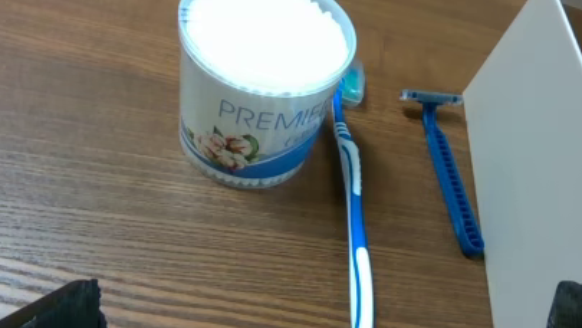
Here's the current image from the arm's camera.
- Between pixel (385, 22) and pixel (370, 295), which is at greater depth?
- Pixel (385, 22).
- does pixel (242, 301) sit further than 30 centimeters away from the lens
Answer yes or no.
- No.
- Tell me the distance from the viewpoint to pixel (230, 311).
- 21.6 centimeters.
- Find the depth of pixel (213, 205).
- 24.5 centimeters.
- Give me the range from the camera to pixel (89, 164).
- 24.4 centimeters.
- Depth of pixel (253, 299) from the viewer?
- 22.1 centimeters.
